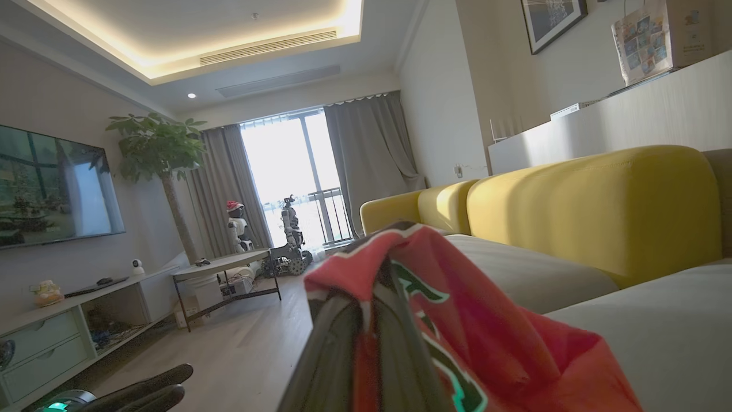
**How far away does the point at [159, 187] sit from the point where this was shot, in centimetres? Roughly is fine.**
299 cm

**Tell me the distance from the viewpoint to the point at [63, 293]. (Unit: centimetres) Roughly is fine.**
178 cm

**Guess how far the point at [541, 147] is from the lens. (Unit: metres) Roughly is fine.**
1.51 m

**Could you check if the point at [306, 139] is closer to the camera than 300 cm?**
no

